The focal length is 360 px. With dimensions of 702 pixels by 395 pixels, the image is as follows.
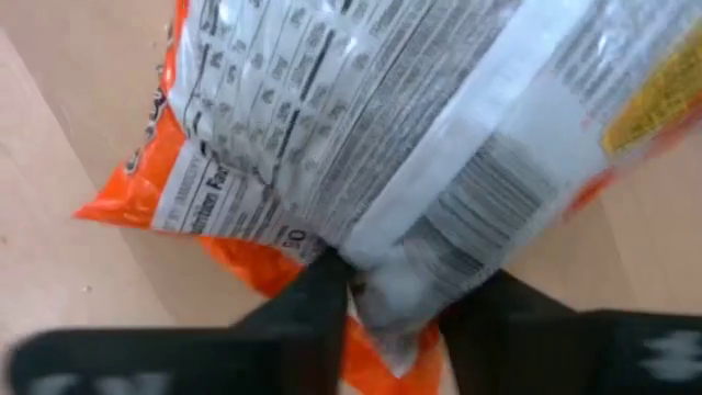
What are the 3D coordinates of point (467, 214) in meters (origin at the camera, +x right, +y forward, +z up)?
(0.022, 0.067, -0.003)

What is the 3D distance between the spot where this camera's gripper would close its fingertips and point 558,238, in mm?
56

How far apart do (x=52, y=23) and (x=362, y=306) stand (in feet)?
0.376

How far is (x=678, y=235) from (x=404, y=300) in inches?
3.93

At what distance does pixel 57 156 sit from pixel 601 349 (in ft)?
0.443

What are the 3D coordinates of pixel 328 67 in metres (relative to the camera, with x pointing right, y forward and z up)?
(-0.004, 0.068, 0.025)

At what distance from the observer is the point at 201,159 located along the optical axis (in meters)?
0.088

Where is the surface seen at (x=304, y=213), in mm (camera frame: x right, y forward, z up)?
(-11, 83, -3)

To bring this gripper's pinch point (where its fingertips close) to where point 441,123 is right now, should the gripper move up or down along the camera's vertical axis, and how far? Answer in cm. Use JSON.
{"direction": "up", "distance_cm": 3.2}

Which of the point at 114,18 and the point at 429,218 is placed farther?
the point at 114,18

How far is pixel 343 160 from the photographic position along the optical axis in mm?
73

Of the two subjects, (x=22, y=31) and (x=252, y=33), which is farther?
(x=22, y=31)

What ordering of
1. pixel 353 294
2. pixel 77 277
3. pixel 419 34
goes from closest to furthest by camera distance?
pixel 419 34, pixel 353 294, pixel 77 277

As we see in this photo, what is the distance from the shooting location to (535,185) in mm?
62

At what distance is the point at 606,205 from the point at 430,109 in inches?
3.30

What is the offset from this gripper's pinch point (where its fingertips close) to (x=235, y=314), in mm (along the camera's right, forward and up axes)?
(-48, 4, -18)

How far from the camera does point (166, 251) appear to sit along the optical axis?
10.9 cm

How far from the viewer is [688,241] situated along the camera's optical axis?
0.113 metres

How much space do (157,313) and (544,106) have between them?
4.73 inches

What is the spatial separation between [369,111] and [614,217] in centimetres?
9.4

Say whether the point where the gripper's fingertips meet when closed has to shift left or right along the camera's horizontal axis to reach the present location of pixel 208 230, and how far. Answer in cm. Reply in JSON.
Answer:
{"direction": "left", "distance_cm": 4.9}

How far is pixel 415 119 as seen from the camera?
0.210 feet

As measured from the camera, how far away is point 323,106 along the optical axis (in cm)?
7.2

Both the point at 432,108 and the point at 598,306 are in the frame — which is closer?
the point at 432,108

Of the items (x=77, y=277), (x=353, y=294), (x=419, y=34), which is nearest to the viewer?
(x=419, y=34)

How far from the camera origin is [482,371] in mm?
70

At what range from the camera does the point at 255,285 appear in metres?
0.107
